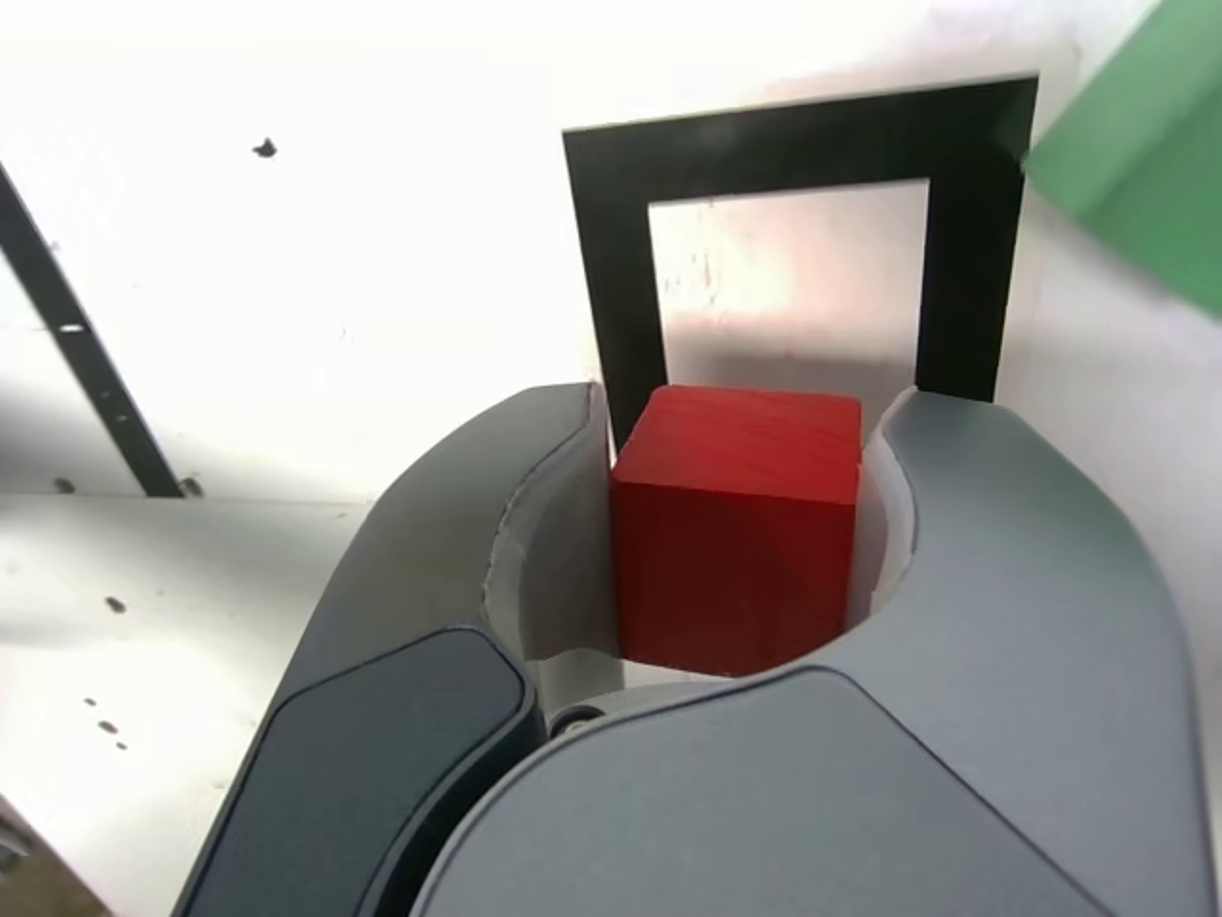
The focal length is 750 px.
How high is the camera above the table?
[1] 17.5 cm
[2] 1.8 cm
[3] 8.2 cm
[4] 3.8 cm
[1] 17.5 cm
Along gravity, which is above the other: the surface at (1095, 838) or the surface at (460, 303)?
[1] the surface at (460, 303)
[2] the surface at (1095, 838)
[2] the surface at (1095, 838)
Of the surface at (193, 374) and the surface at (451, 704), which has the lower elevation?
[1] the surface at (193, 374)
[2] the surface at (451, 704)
[1] the surface at (193, 374)
